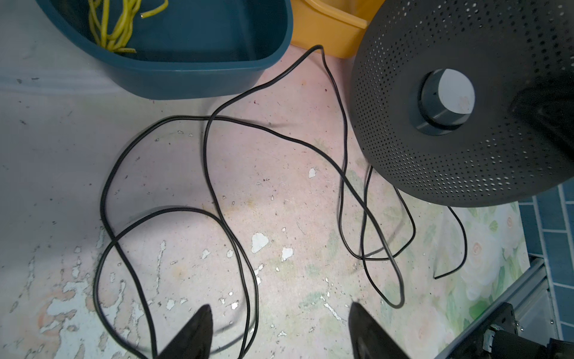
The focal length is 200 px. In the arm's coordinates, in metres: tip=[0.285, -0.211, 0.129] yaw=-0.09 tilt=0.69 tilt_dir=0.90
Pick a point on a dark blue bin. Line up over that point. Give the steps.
Dark blue bin: at (206, 46)
Where the gripper would land: (228, 262)
Offset right in the image ≈ -0.028 m
Offset up in the image ≈ 0.201 m
Image right, in the arm's axes = (cos(yaw), sin(yaw)) = (cos(-0.09), sin(-0.09)) = (0.996, -0.090)
Image up, in the arm's axes = (-sin(yaw), cos(yaw)) = (0.090, 0.996)
Move = offset right · image right + offset up · image up = -0.028 · (0.996, -0.090) + 0.201 · (0.090, 0.996) = (-0.010, 0.203) m
Target = tip + move = (0.285, -0.211) + (-0.010, 0.203) = (0.275, -0.008) m
Distance to move = √((-0.010)² + 0.203²) = 0.203 m
Lined up before the move (within 0.02 m)? 0.203 ≥ 0.02, so no
